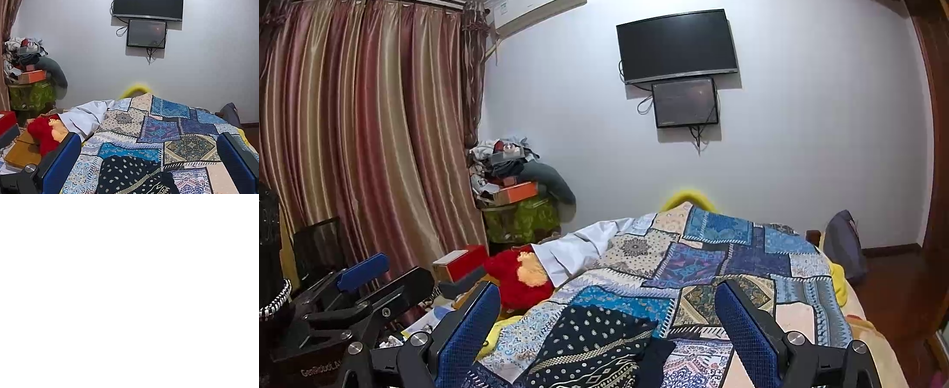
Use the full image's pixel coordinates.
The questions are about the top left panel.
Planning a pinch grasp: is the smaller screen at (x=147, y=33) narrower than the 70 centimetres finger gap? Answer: yep
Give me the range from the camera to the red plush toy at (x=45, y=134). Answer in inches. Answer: approx. 23.3 inches
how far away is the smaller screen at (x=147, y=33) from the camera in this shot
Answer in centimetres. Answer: approx. 165.4 centimetres
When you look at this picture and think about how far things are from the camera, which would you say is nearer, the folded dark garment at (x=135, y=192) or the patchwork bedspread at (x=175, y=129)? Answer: the folded dark garment
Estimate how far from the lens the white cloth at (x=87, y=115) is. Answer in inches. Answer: approx. 34.8 inches
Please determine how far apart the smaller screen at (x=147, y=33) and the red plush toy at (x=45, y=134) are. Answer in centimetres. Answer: approx. 138.6 centimetres
